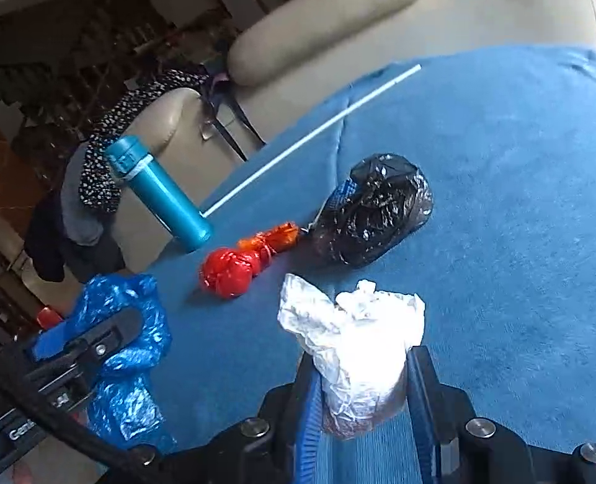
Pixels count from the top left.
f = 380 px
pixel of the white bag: (356, 344)
